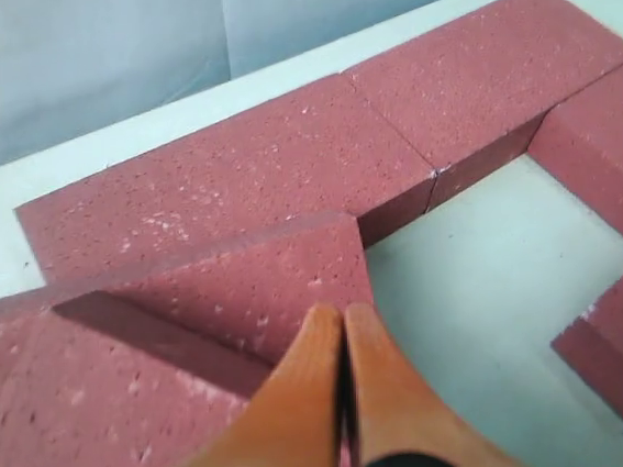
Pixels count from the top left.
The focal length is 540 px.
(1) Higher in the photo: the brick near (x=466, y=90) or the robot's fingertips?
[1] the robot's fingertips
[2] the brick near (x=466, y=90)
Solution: [2] the brick near (x=466, y=90)
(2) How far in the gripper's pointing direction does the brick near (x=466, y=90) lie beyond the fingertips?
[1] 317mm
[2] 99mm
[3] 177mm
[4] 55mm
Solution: [1] 317mm
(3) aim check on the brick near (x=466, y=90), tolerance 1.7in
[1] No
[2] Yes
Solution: [1] No
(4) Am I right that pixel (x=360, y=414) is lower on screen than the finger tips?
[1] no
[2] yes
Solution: [2] yes
